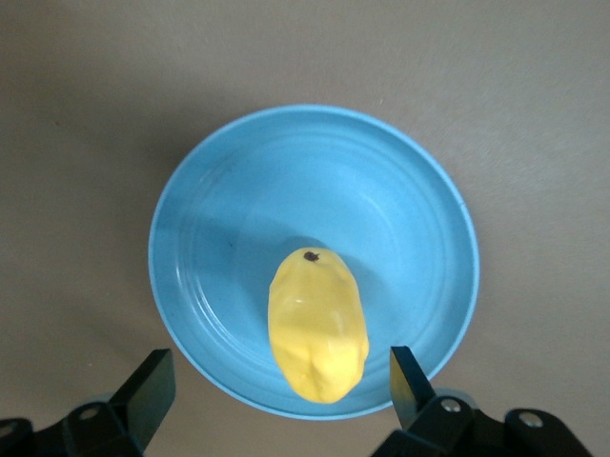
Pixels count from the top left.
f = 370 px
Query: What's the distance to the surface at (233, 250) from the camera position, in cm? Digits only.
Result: 24.2
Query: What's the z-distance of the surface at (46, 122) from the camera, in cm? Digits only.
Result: 24.5
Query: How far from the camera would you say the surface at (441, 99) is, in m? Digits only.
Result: 0.209
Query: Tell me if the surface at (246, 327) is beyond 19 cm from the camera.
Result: Yes.
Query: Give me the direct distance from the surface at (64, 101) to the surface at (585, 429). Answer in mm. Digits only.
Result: 403
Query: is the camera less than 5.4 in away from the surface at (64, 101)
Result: No.
